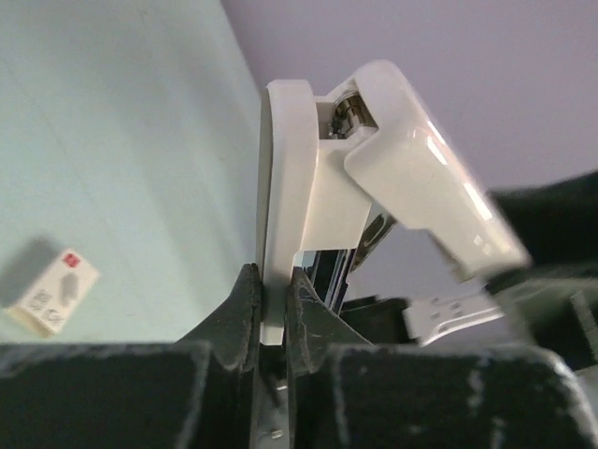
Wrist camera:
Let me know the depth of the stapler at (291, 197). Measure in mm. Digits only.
107

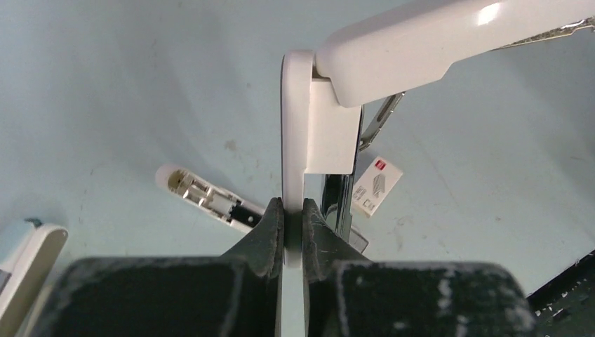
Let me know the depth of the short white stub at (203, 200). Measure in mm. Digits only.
260

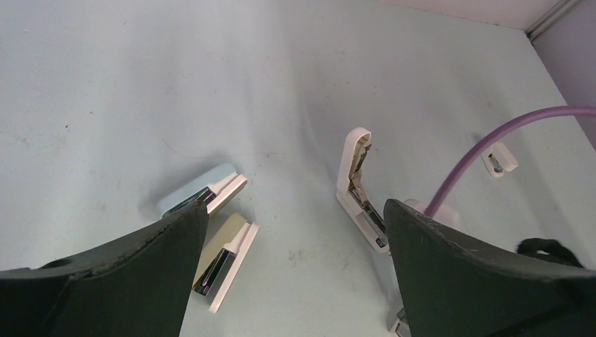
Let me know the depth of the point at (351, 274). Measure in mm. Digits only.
386

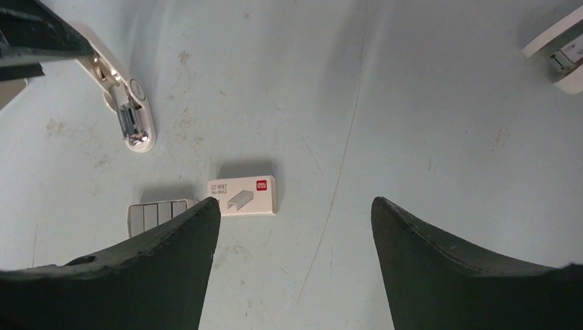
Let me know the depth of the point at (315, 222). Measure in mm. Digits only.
252

